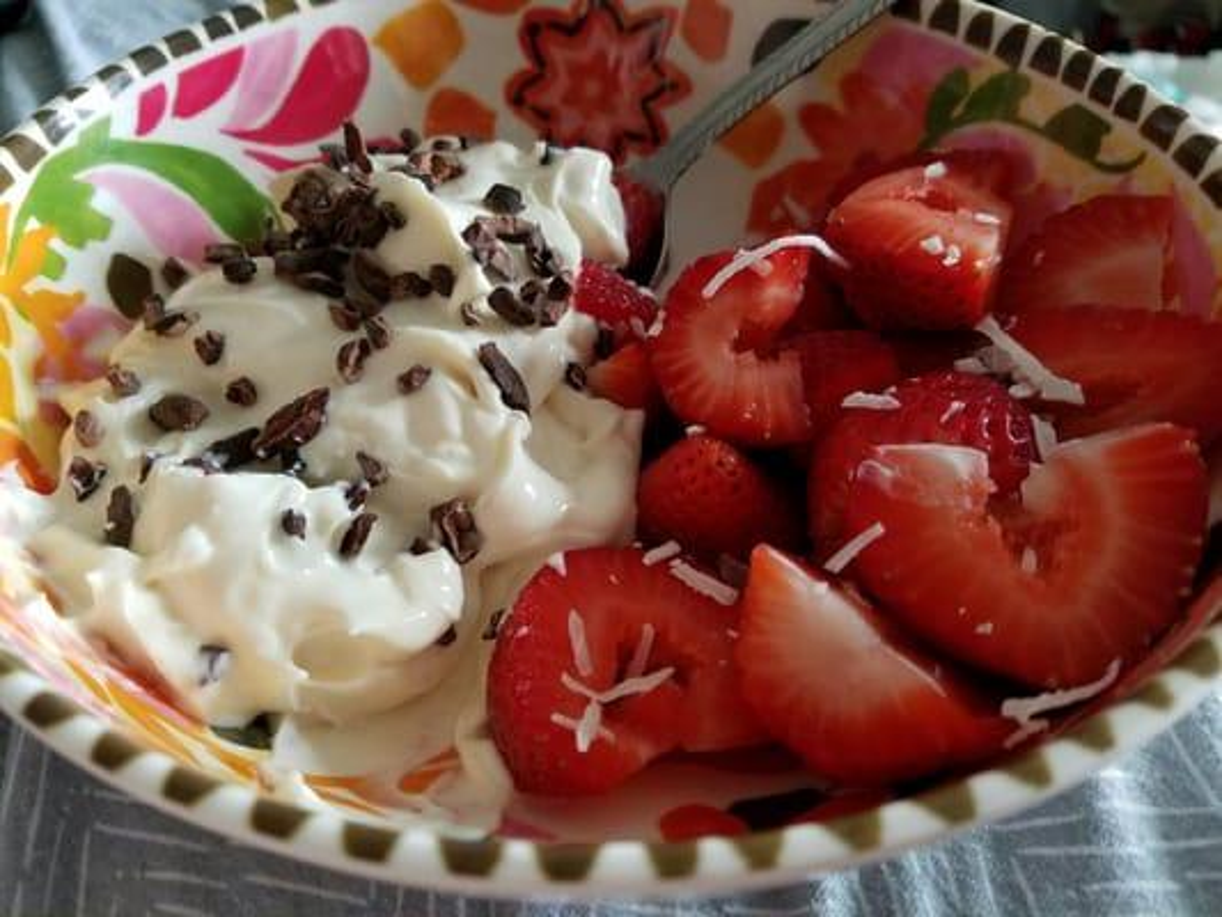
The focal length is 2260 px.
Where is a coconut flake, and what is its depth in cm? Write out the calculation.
Location: (764, 253)
Edge pixels: (700, 292), (826, 241)
Apparent span = sqrt((826 - 700)^2 + (292 - 241)^2) = 136 px
Real span ≈ 1.7 cm
Distance = focal length * real span / apparent span = 2260 * 1.7 / 136 = 28.2 cm
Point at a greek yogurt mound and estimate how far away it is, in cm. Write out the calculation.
Location: (351, 441)
Edge pixels: (145, 670), (604, 157)
Apparent span = sqrt((604 - 145)^2 + (670 - 157)^2) = 688 px
Real span ≈ 8.3 cm
Distance = focal length * real span / apparent span = 2260 * 8.3 / 688 = 27.3 cm
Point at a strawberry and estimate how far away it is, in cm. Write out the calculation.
Location: (1035, 549)
Edge pixels: (856, 562), (1200, 544)
Apparent span = sqrt((1200 - 856)^2 + (562 - 544)^2) = 344 px
Real span ≈ 3.7 cm
Distance = focal length * real span / apparent span = 2260 * 3.7 / 344 = 24.3 cm
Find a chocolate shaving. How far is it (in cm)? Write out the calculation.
Location: (294, 425)
Edge pixels: (255, 455), (329, 393)
Apparent span = sqrt((329 - 255)^2 + (455 - 393)^2) = 97 px
Real span ≈ 1.1 cm
Distance = focal length * real span / apparent span = 2260 * 1.1 / 97 = 25.6 cm
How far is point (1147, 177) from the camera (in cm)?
28.5
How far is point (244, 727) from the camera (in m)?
0.258
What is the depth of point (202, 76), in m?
0.315
